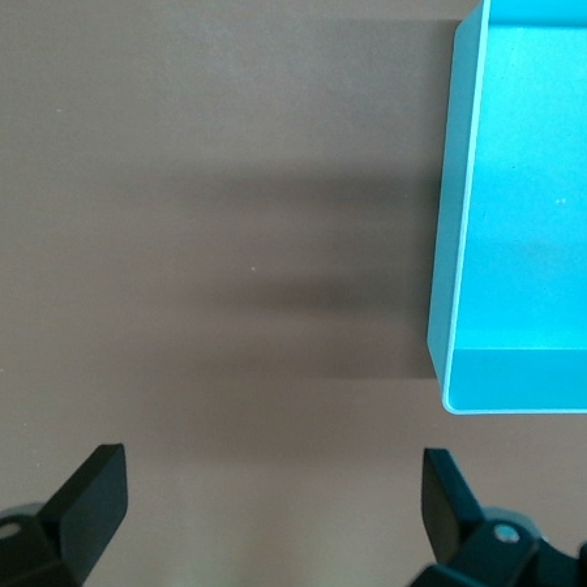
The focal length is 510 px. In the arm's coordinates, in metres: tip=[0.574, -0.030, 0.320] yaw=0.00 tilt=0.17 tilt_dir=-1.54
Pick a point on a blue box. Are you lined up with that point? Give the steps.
Blue box: pixel (579, 291)
Where the gripper would land: (295, 241)
Offset right in the picture ≈ 0.280 m
Offset up in the picture ≈ -0.055 m
Picture right, in the arm's axes = (cos(yaw), sin(yaw)) = (cos(0.00), sin(0.00)) = (1.000, 0.000)
Picture up, in the arm's axes = (-sin(yaw), cos(yaw)) = (0.000, 1.000)
Move = offset right × picture right + offset up × picture up = 0.280 × (1.000, 0.000) + (-0.055) × (0.000, 1.000) = (0.280, -0.055) m
Goal = tip + move = (0.574, -0.030) + (0.280, -0.055) = (0.854, -0.085) m
Length of the move = √(0.280² + (-0.055)²) = 0.285 m
Lined up (within 0.02 m)? 0.285 ≥ 0.02, so no
